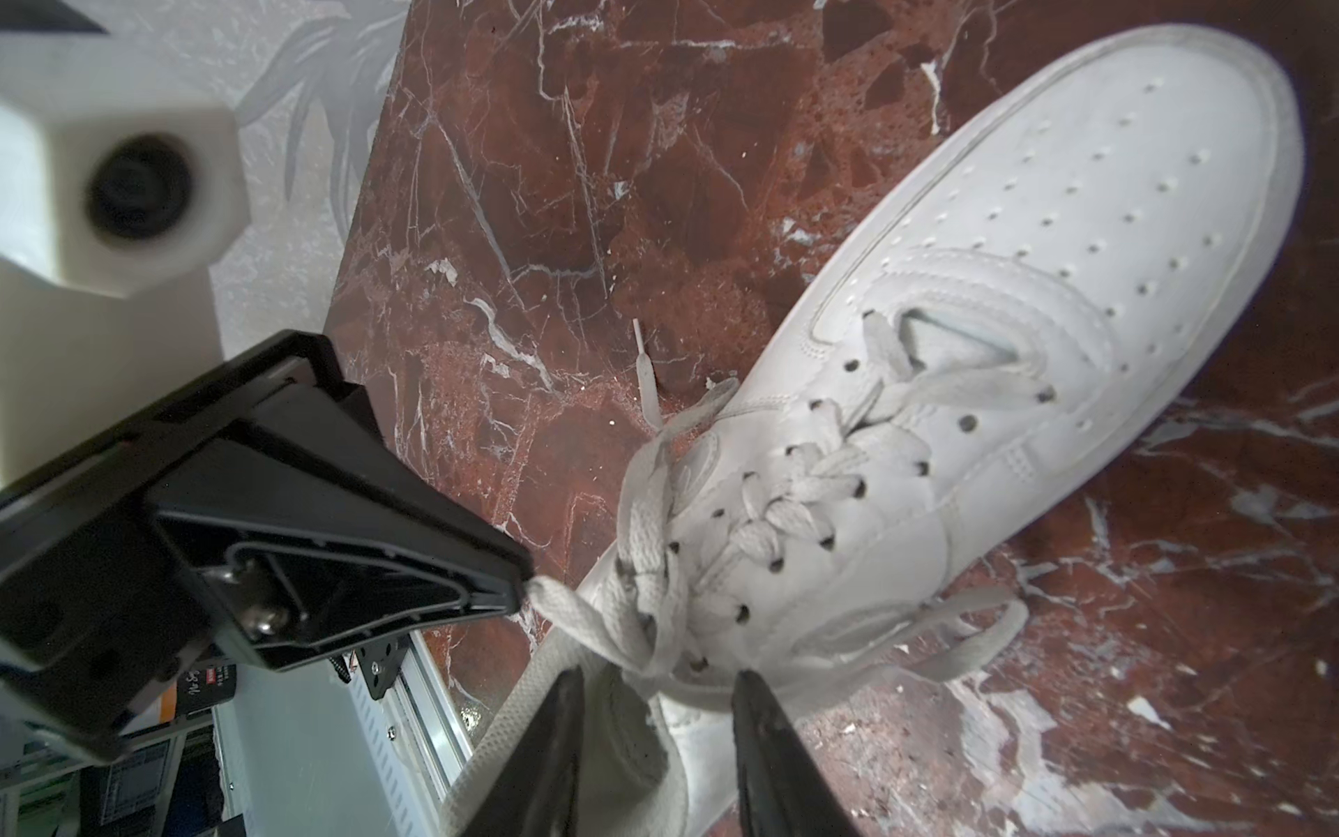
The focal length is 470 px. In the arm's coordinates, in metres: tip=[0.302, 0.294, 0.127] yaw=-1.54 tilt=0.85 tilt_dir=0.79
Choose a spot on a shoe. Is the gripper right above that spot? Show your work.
Shoe: pixel (1034, 291)
Going straight down, the gripper lands at: (672, 677)
Error right in the image ≈ 0.066 m
Error up in the image ≈ 0.077 m
Image right, in the arm's axes = (cos(yaw), sin(yaw)) = (cos(-1.54), sin(-1.54)) = (0.031, -1.000)
Image up, in the arm's axes = (-sin(yaw), cos(yaw)) = (1.000, 0.031)
Move = error right × image right + error up × image up = 0.066 × (0.031, -1.000) + 0.077 × (1.000, 0.031) = (0.079, -0.064) m
New position = tip + move = (0.302, 0.294) + (0.079, -0.064) = (0.381, 0.230) m
Distance to move = √(0.079² + (-0.064)²) = 0.102 m
Lined up (within 0.02 m)? 0.102 ≥ 0.02, so no
